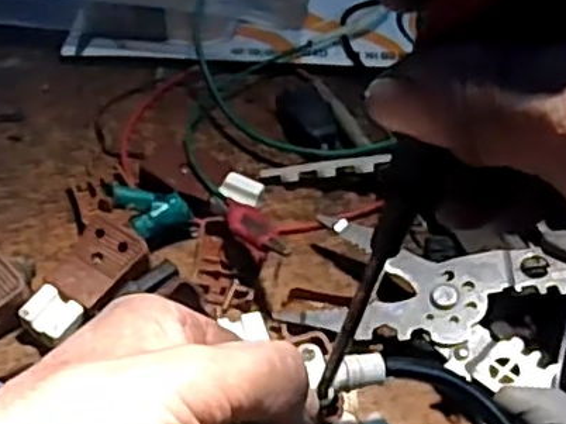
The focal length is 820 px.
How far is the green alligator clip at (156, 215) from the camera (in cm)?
37.3
